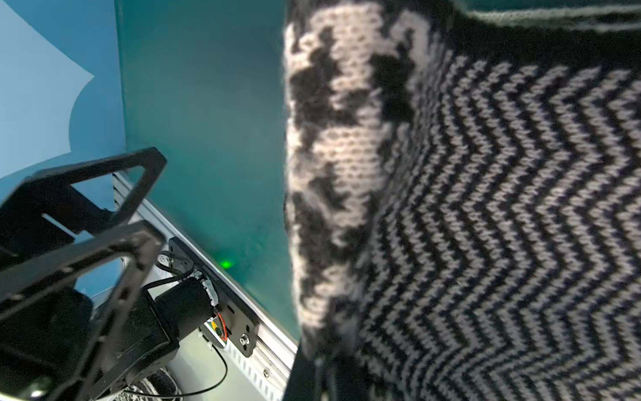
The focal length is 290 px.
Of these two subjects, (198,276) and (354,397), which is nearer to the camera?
(354,397)

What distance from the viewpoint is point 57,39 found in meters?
0.408

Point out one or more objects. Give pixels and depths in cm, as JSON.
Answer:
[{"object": "narrow strip", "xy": [334, 130], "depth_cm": 6.4}]

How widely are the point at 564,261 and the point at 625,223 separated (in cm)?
2.1

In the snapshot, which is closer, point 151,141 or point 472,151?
point 472,151

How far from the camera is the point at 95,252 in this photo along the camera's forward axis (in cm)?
12.6

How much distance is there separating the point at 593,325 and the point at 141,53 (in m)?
0.495

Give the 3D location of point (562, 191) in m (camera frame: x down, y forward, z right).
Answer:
(-0.003, 0.100, 0.084)

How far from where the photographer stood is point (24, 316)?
0.120 metres

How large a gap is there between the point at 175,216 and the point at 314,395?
443 mm

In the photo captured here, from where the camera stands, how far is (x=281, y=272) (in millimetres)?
329

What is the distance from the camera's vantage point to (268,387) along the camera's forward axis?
413 mm

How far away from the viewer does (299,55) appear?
6.4cm

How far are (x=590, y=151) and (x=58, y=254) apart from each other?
206 millimetres

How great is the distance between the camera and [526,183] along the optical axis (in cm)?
10.2

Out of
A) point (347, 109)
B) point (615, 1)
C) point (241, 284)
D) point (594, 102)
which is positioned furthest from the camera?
point (241, 284)

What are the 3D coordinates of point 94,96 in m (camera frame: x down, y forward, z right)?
(-0.169, 0.478, -0.393)

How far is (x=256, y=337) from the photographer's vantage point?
0.397 metres
